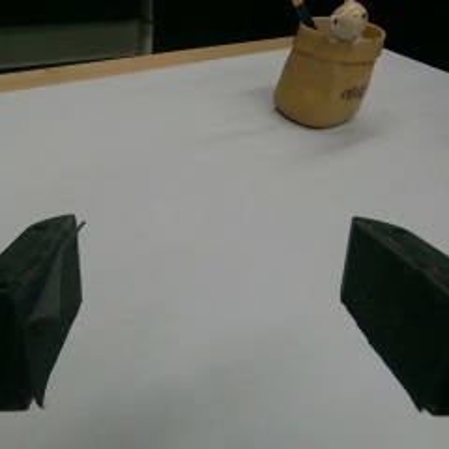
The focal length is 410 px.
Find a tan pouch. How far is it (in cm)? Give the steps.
Position in the image: (324, 79)
Edges: (288, 56), (367, 85)
Apparent size = √((367 - 288)² + (85 - 56)²) = 84 px
Actual size ≈ 7.4 cm
Depth = focal length × actual size / apparent size = 410 × 7.4 / 84 = 36.1 cm
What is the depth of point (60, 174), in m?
0.288
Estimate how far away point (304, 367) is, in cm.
18.6
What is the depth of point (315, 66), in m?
0.343
